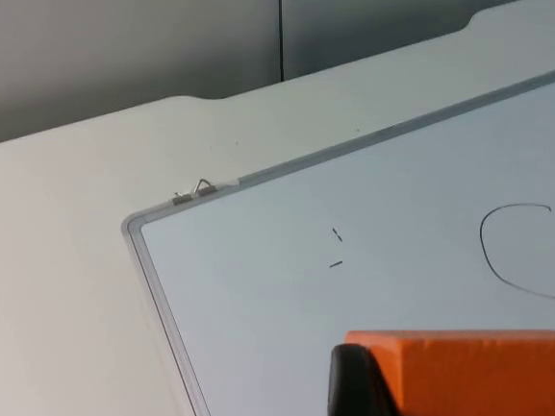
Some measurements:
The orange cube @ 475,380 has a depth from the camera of 101 mm.
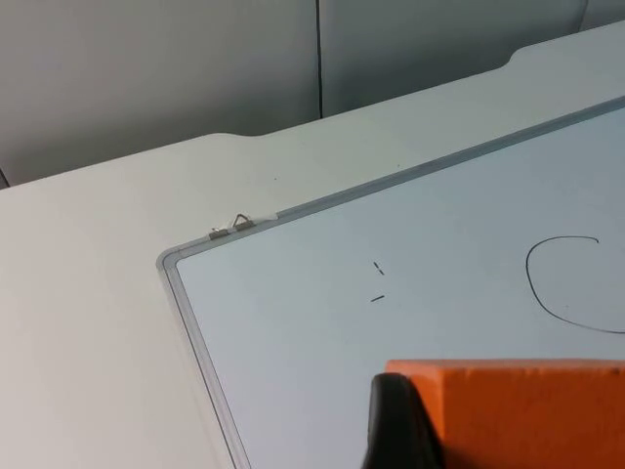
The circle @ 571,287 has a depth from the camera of 517 mm.
